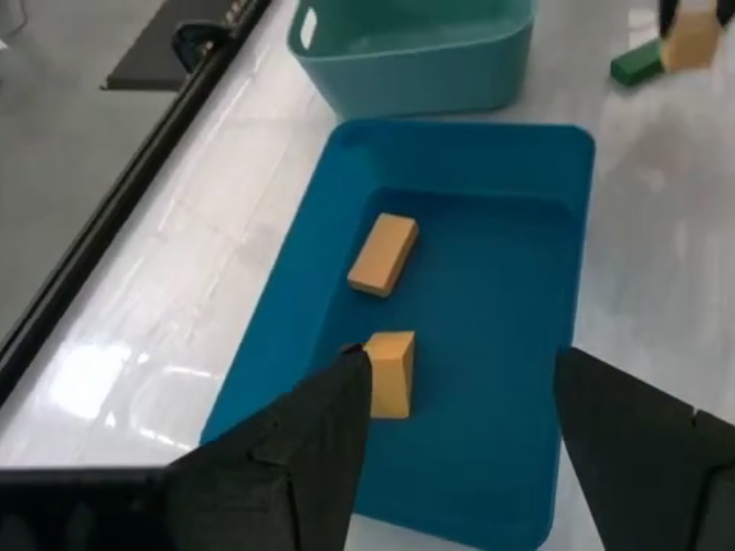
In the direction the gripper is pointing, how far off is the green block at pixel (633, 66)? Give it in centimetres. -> 35.4
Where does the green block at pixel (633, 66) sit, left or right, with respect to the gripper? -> right
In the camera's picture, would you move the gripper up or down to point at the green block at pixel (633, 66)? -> up
